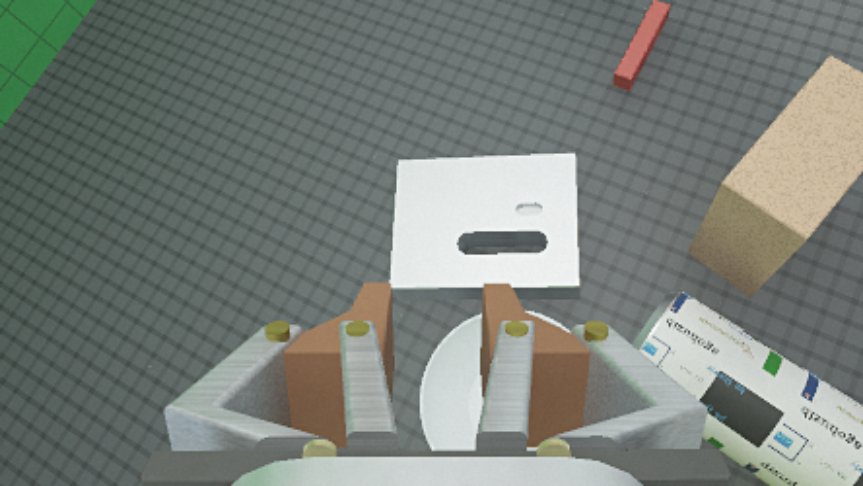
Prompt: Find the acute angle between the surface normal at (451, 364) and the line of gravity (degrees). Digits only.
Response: 51

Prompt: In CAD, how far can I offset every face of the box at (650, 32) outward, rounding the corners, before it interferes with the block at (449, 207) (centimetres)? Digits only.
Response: 6.2

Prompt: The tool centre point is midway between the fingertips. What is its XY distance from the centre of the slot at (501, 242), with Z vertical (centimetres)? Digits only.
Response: 8.5

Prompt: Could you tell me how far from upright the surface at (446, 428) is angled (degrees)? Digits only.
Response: 39

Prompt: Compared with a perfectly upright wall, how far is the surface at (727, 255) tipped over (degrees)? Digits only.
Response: 0

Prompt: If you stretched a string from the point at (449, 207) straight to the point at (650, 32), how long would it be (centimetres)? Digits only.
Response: 16.3

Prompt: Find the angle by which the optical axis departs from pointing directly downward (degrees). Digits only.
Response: 21

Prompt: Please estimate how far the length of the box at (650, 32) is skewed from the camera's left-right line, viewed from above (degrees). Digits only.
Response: 60

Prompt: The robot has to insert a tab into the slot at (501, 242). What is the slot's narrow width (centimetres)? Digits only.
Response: 1.3

